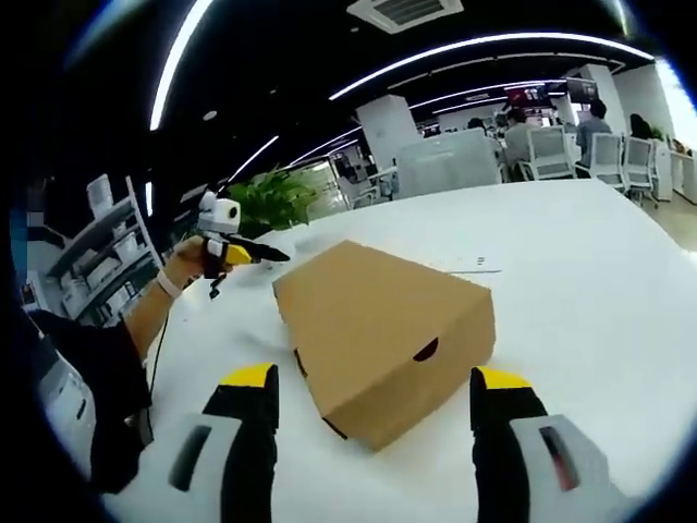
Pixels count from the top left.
### From the camera's point of view, is the point at <259, 182> more than 38 in away?
No.

### how far away is the point at <389, 423> from the camera in this shot
Answer in inches.
About 5.7 in.

### Need depth of the point at <245, 278> from the camera. Answer in inches.
About 31.6 in.

### Quick one: depth of the point at <334, 404> in inches?
About 4.8 in.

